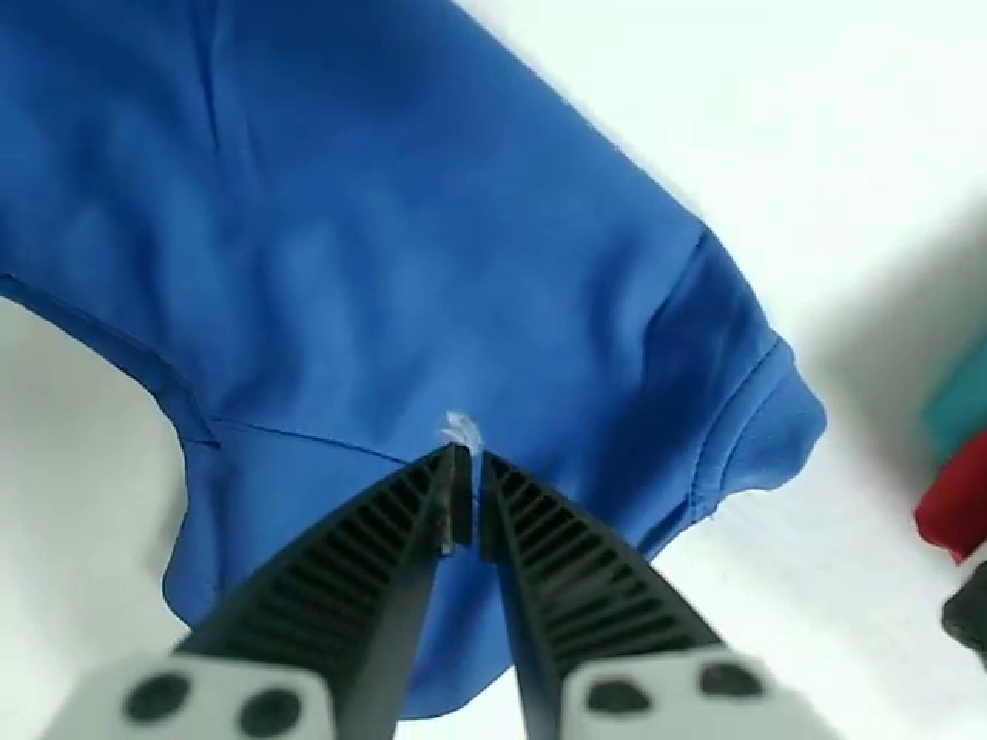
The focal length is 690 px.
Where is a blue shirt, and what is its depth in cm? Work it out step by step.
Position in the image: (320, 216)
Edges: (50, 318), (701, 224)
Size in pixels = √((701 - 50)² + (318 - 224)²) = 658 px
Actual size ≈ 19.5 cm
Depth = focal length · actual size / size in pixels = 690 · 19.5 / 658 = 20.4 cm
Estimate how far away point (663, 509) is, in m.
0.222
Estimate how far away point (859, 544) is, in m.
0.238
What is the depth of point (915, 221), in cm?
20.8
